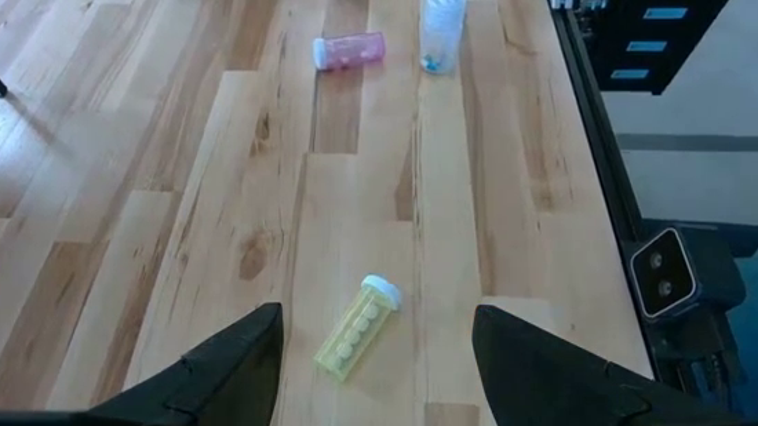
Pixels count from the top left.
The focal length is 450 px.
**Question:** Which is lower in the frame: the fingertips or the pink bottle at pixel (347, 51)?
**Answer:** the fingertips

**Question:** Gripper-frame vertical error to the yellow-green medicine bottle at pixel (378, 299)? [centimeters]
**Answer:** down by 7.4 centimeters

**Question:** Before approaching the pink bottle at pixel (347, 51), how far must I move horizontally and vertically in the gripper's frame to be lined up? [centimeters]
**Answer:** left by 1.0 centimeters, up by 8.6 centimeters

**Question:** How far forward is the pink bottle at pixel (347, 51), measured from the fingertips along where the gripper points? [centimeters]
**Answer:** about 34.2 centimeters

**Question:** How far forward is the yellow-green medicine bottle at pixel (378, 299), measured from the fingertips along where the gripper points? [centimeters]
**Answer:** about 16.5 centimeters

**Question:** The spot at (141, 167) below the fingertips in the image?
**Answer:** no

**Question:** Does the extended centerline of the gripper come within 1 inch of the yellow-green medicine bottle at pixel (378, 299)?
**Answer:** no

